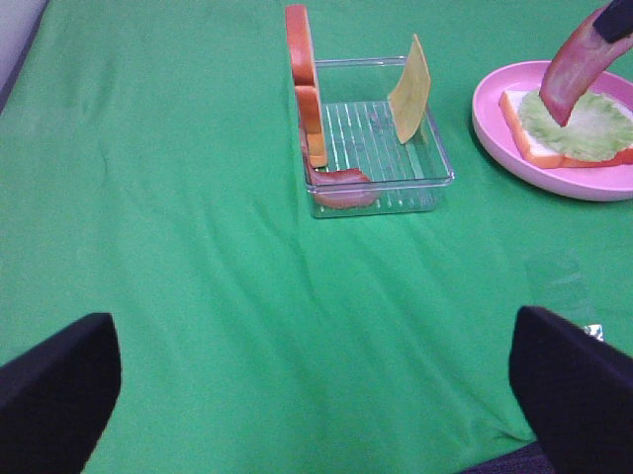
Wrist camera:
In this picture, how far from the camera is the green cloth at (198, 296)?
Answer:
0.405 metres
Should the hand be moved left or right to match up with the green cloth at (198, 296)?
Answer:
Left
